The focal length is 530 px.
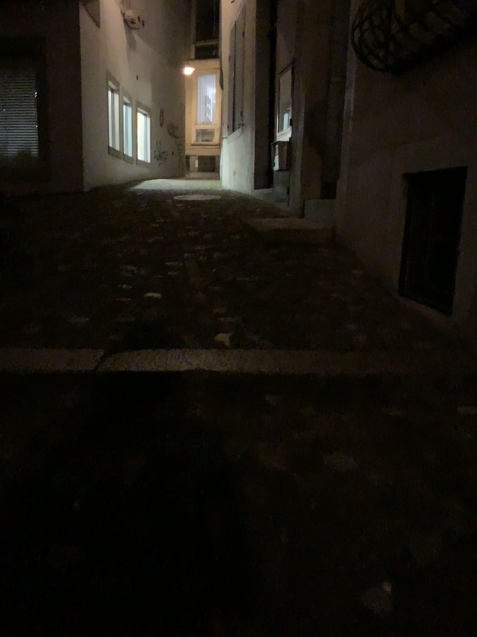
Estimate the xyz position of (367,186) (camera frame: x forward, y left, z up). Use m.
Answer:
(3.71, -0.92, 0.88)

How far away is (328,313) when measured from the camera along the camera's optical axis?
9.64ft

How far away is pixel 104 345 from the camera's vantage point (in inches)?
94.1

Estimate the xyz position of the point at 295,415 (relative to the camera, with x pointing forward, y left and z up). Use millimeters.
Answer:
(2045, -226, -404)

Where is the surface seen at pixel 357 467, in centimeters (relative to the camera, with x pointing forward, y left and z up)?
(178, -41, -53)

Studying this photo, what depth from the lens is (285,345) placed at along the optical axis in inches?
98.0

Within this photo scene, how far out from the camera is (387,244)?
341 centimetres

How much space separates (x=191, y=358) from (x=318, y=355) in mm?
570

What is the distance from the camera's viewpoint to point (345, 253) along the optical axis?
4172 millimetres

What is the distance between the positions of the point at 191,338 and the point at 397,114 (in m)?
1.93

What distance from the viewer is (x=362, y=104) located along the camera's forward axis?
3.75 m

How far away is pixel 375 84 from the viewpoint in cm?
355

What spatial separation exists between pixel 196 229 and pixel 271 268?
137 cm

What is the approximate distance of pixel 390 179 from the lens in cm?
335

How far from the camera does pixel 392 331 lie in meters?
2.74
